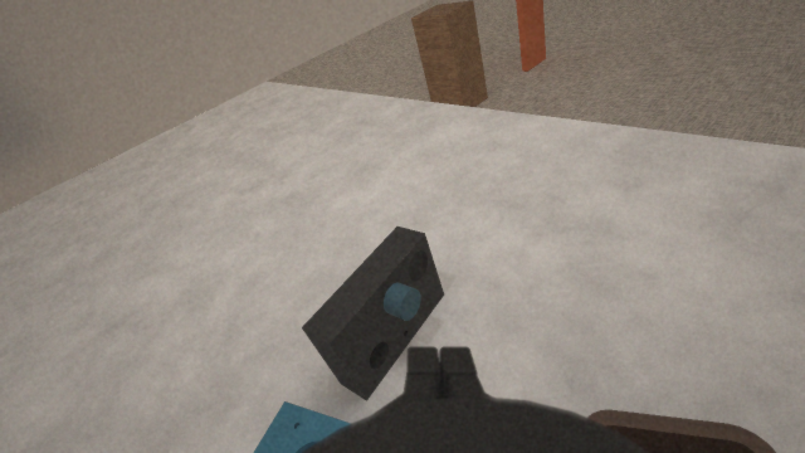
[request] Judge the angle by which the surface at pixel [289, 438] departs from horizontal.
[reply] Approx. 0°.
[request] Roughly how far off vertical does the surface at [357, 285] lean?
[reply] Approx. 90°.
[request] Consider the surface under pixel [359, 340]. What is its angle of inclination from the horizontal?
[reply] Approx. 90°.
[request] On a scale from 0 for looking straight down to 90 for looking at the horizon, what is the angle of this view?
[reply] Approx. 54°.
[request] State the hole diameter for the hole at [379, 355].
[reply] Approx. 2 centimetres.
